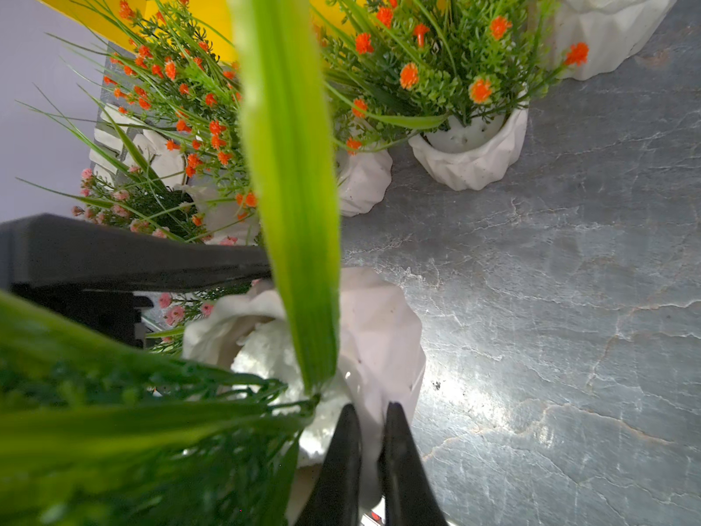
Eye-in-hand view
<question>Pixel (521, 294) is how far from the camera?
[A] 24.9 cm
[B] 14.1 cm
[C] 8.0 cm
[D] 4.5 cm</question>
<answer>A</answer>
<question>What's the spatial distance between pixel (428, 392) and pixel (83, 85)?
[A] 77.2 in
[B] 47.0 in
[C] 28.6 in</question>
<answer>C</answer>
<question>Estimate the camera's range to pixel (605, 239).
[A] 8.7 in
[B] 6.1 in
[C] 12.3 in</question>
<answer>A</answer>
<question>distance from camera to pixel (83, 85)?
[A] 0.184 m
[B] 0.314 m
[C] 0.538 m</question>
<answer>C</answer>
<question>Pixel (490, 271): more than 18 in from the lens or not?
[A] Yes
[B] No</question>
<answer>B</answer>
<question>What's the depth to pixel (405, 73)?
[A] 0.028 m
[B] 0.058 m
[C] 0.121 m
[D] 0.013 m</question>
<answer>C</answer>
